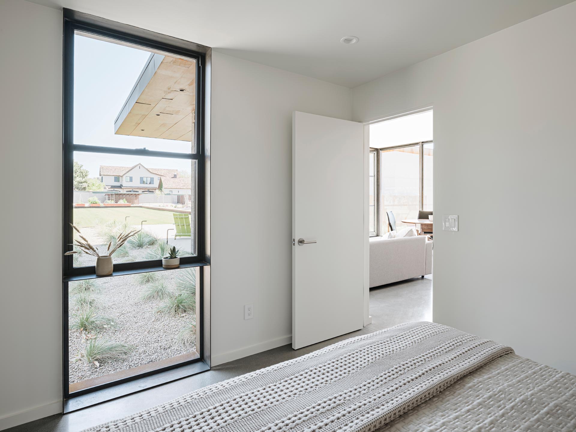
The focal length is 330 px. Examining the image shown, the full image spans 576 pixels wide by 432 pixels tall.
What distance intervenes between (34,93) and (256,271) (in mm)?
1892

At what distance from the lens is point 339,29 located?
7.07 ft

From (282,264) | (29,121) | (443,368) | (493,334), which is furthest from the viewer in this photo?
(282,264)

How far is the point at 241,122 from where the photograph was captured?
2.65 meters

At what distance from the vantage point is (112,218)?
7.41 feet

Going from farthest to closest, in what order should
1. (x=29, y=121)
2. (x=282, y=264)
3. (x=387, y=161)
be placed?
1. (x=387, y=161)
2. (x=282, y=264)
3. (x=29, y=121)

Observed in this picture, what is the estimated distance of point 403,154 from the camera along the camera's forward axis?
316 inches

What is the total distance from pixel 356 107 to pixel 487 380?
109 inches

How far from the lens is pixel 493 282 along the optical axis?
88.5 inches

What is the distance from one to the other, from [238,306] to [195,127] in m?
1.48

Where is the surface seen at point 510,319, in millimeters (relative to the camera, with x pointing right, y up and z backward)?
(1461, -678, -2160)

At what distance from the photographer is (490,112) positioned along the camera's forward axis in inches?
88.7

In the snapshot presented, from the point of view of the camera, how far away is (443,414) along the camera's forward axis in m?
1.00

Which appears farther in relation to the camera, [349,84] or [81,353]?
[349,84]

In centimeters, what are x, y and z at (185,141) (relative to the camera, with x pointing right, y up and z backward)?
(-80, 58, -257)

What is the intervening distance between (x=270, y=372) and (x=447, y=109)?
7.54 feet

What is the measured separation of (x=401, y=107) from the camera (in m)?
2.87

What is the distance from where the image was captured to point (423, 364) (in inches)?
48.9

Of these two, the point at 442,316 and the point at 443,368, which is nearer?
the point at 443,368

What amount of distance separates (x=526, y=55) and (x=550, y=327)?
169 centimetres

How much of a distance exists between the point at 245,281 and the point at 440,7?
2.28 metres

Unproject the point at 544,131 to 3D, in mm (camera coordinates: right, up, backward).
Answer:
(1559, 512, -1992)

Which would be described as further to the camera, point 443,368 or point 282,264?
point 282,264
